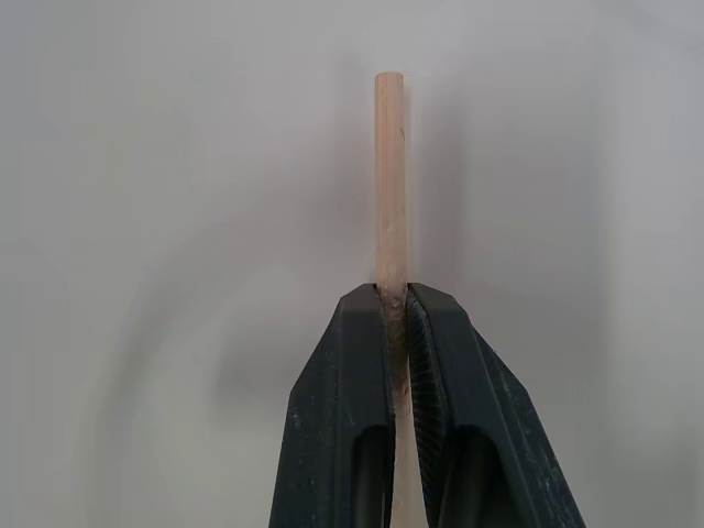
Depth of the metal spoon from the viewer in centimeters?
I can't spot any metal spoon.
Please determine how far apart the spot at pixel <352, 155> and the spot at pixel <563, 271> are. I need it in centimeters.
~6.0cm
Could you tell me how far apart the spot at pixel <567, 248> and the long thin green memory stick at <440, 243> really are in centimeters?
I can't find the long thin green memory stick in this picture.
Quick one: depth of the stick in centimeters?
~9.9cm
